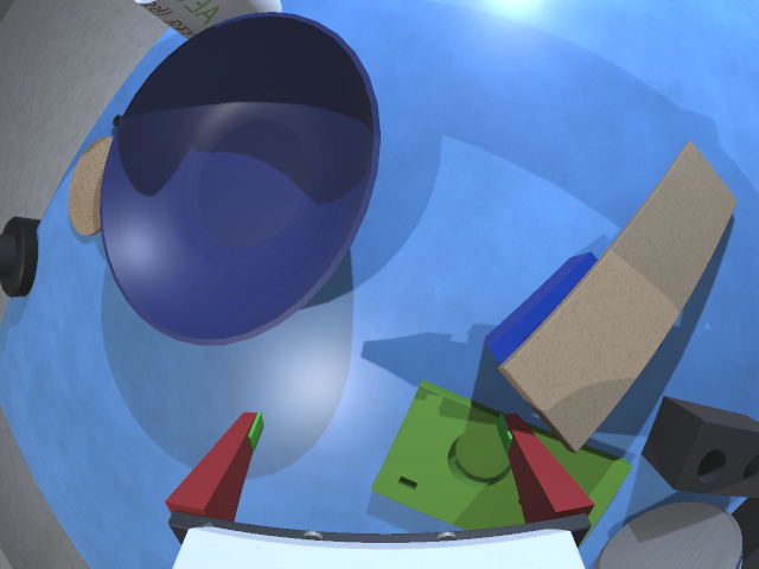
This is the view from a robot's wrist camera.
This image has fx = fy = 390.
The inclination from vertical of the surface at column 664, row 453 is 0°.
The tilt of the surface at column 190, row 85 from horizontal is 49°.
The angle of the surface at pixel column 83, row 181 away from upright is 90°.
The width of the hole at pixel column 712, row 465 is 18 mm.
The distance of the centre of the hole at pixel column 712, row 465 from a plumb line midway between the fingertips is 163 mm.
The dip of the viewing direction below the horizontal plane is 76°.
